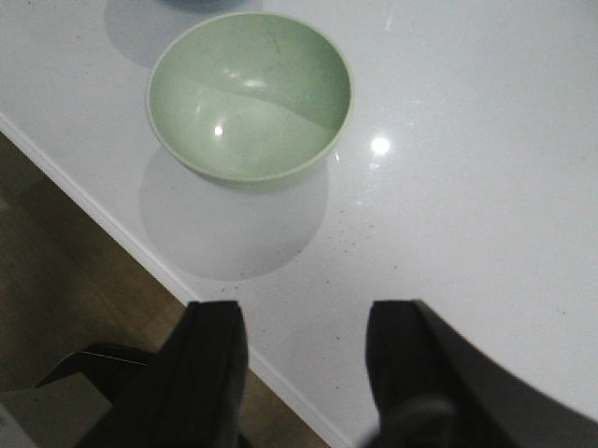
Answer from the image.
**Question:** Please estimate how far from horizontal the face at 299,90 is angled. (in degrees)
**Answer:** 48

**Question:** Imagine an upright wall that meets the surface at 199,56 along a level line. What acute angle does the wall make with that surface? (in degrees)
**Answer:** 20

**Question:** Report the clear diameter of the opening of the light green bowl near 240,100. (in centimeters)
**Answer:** 12

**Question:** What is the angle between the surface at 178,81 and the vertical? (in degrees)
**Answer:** 22

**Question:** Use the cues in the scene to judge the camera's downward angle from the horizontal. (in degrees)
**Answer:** 66

